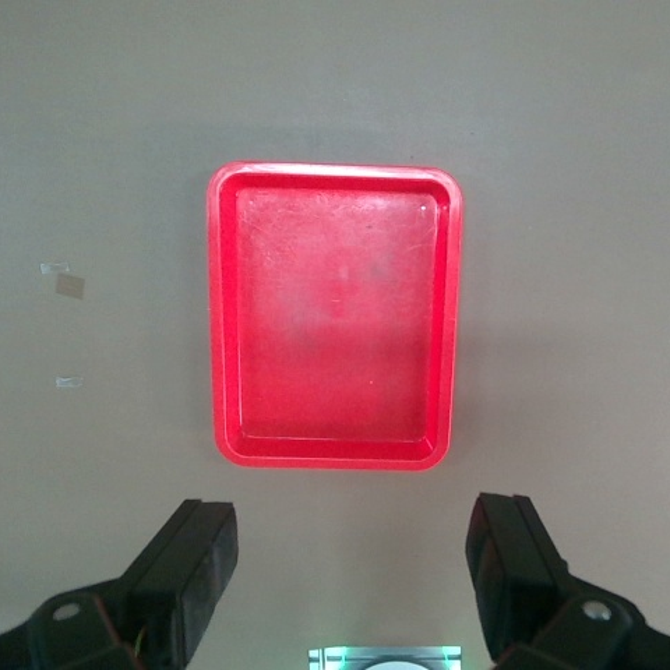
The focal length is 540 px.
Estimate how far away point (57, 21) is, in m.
0.547
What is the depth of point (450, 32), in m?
0.553
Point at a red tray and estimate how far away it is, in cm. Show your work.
Location: (334, 258)
Edge pixels: (326, 466), (336, 165)
Size in the image = sqrt((336 - 326)^2 + (466 - 165)^2) = 301 px
Real size: about 33.0 cm
Distance from the camera = focal length * real size / size in the image = 540 * 33.0 / 301 = 59.2 cm
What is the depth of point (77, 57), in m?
0.553
